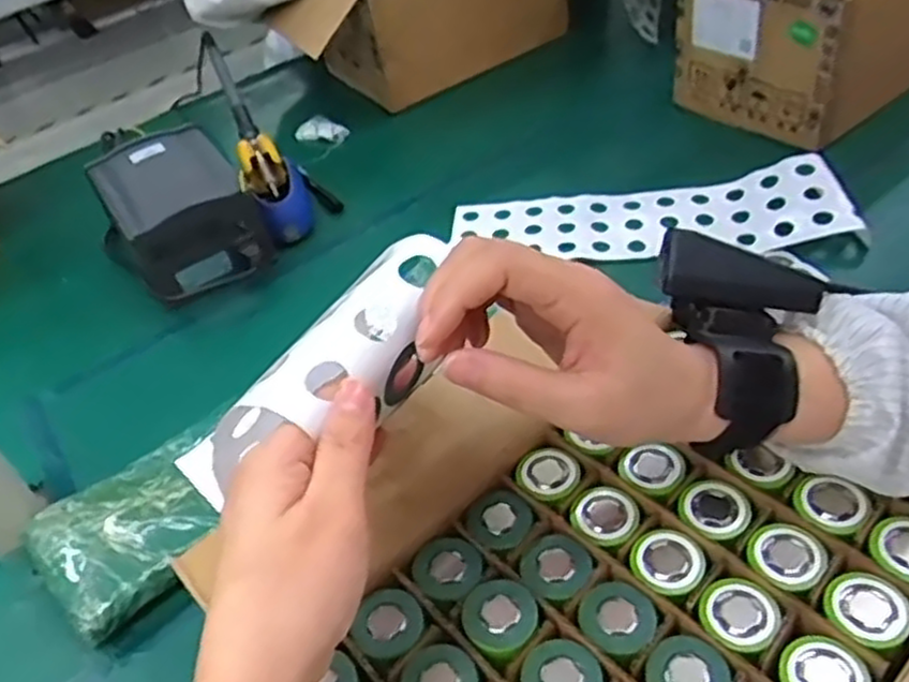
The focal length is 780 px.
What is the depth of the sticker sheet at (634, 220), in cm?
80.0
